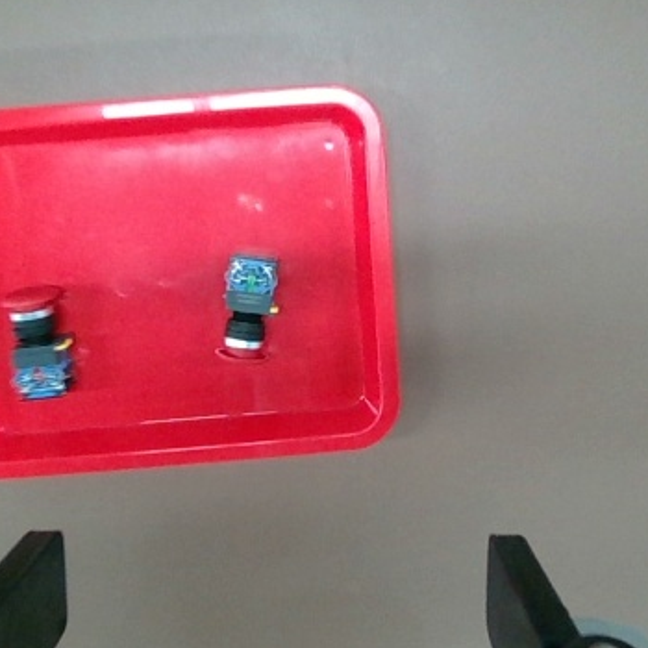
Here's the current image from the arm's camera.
The axial distance from the jaws to the red tray @ (143, 112) is 13 inches.
With respect to the gripper tips, the lateral displacement of the red tray @ (143, 112) is 4 inches left.
